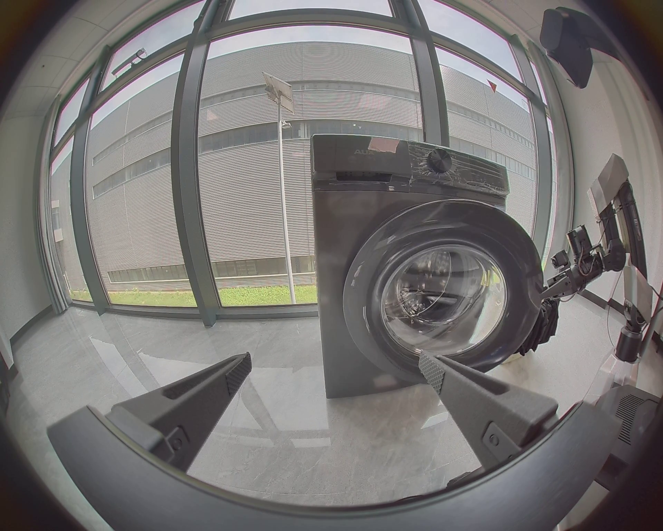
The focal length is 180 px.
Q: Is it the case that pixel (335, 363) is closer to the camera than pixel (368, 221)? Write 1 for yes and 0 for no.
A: 0
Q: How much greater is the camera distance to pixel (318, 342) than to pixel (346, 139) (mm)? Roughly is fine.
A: About 590 millimetres
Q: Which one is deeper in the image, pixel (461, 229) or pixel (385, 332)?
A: Pixel (385, 332)
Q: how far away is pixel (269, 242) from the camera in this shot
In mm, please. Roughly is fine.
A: About 1044 millimetres
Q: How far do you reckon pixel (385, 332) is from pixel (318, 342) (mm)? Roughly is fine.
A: About 558 millimetres
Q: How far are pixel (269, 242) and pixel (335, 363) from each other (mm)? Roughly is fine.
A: About 790 millimetres
